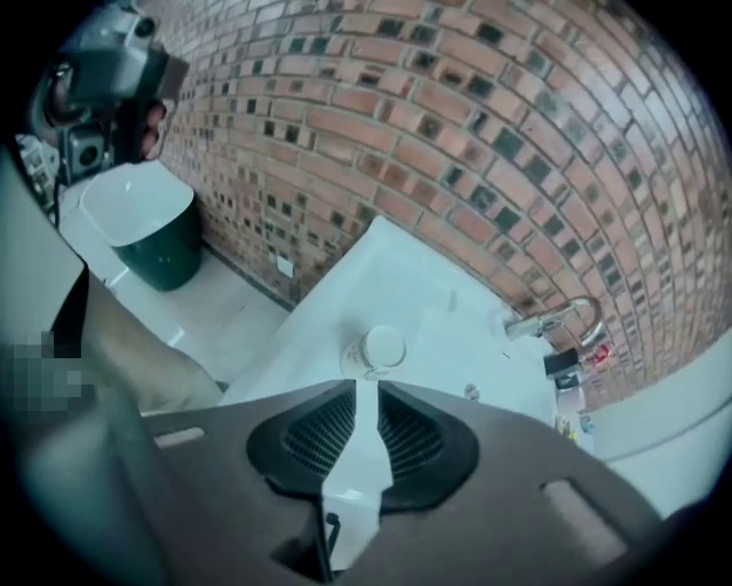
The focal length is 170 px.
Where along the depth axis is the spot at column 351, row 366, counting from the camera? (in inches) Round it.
Around 9 in.

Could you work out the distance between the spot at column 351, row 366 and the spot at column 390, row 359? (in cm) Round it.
Straight line: 6 cm.

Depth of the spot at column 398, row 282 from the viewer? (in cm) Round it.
38 cm or so.

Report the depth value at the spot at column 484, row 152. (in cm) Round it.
Around 24 cm.

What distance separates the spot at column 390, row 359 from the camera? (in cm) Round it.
Roughly 19 cm.

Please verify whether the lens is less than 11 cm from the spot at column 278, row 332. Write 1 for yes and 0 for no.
0

